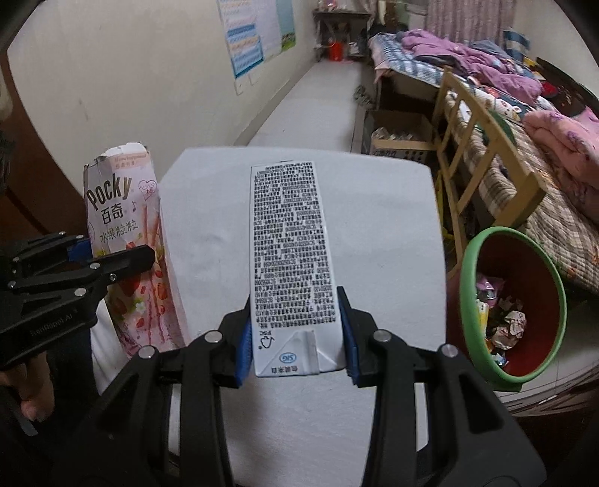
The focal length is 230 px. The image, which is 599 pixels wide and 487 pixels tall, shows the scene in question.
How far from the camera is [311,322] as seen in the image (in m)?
0.09

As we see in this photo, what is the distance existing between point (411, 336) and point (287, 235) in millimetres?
219

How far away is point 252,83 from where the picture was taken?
1153 mm

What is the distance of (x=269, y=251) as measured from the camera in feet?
0.34

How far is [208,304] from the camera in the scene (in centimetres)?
27.6

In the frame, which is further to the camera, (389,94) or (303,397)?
(389,94)

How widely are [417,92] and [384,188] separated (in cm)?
84.1

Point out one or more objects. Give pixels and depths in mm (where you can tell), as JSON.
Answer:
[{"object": "white milk carton", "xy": [290, 239], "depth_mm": 107}, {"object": "poster", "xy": [262, 32]}, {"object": "red bin", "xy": [524, 277]}]

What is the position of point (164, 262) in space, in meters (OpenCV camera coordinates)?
(-0.094, 0.019, 0.142)

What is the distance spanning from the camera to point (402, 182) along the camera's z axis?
36.3 centimetres

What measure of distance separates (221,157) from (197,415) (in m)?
0.48

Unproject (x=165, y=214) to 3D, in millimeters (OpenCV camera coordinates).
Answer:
(-245, -39, 377)

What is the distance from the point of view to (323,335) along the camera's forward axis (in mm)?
86

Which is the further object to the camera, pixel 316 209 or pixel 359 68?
pixel 359 68

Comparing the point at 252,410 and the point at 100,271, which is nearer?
the point at 100,271

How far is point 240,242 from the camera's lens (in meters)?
0.33

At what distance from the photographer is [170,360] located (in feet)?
0.22

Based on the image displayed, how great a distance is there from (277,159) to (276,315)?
14.91 inches
